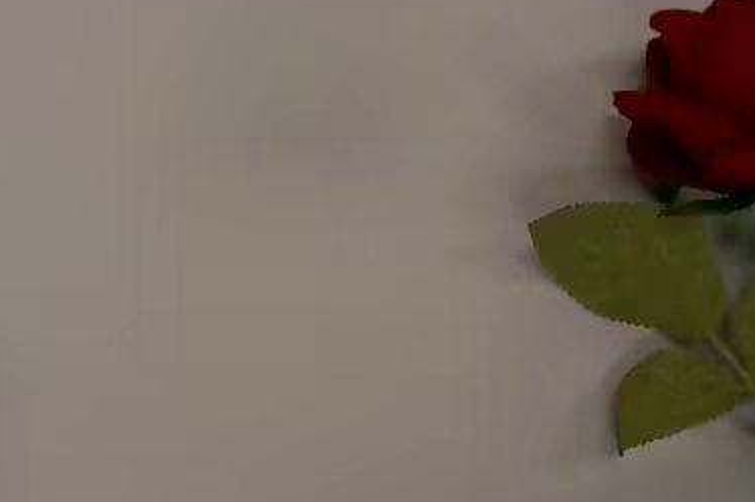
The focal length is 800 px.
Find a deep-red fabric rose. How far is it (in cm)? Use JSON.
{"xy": [701, 101], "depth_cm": 25.7}
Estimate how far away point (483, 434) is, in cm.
28.0
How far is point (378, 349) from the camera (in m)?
0.276
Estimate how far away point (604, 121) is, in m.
0.288
